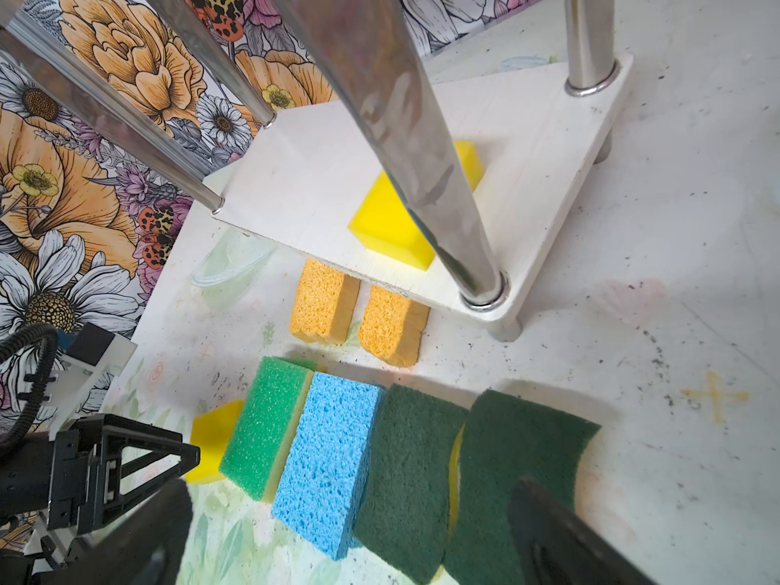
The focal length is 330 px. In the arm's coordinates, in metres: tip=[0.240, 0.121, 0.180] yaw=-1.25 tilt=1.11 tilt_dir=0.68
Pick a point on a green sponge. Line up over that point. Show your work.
Green sponge: pixel (399, 527)
Going straight down, the gripper lands at: (487, 505)
Gap right in the picture ≈ -0.061 m
Gap up in the picture ≈ -0.011 m
Picture right, in the arm's axes = (cos(yaw), sin(yaw)) = (cos(-1.25), sin(-1.25)) = (0.315, -0.949)
Picture up, in the arm's axes = (-sin(yaw), cos(yaw)) = (0.949, 0.315)
Move = gap right × picture right + gap up × picture up = -0.061 × (0.315, -0.949) + (-0.011) × (0.949, 0.315) = (-0.030, 0.054) m
Target = tip + move = (0.240, 0.121) + (-0.030, 0.054) = (0.210, 0.175) m
Distance to move = √((-0.030)² + 0.054²) = 0.062 m
Lined up before moving (within 0.02 m)? 0.062 ≥ 0.02, so no
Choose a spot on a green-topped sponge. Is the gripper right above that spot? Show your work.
Green-topped sponge: pixel (260, 443)
Going straight down, the gripper lands at: (487, 505)
Gap right in the picture ≈ -0.191 m
Gap up in the picture ≈ 0.051 m
Picture right, in the arm's axes = (cos(yaw), sin(yaw)) = (cos(-1.25), sin(-1.25)) = (0.315, -0.949)
Picture up, in the arm's axes = (-sin(yaw), cos(yaw)) = (0.949, 0.315)
Move = gap right × picture right + gap up × picture up = -0.191 × (0.315, -0.949) + 0.051 × (0.949, 0.315) = (-0.012, 0.197) m
Target = tip + move = (0.240, 0.121) + (-0.012, 0.197) = (0.228, 0.318) m
Distance to move = √((-0.012)² + 0.197²) = 0.197 m
Lined up (within 0.02 m)? 0.197 ≥ 0.02, so no
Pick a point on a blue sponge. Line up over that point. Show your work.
Blue sponge: pixel (321, 484)
Going straight down, the gripper lands at: (487, 505)
Gap right in the picture ≈ -0.125 m
Gap up in the picture ≈ 0.016 m
Picture right, in the arm's axes = (cos(yaw), sin(yaw)) = (cos(-1.25), sin(-1.25)) = (0.315, -0.949)
Picture up, in the arm's axes = (-sin(yaw), cos(yaw)) = (0.949, 0.315)
Move = gap right × picture right + gap up × picture up = -0.125 × (0.315, -0.949) + 0.016 × (0.949, 0.315) = (-0.024, 0.124) m
Target = tip + move = (0.240, 0.121) + (-0.024, 0.124) = (0.216, 0.245) m
Distance to move = √((-0.024)² + 0.124²) = 0.126 m
Lined up before moving (within 0.02 m)? 0.126 ≥ 0.02, so no
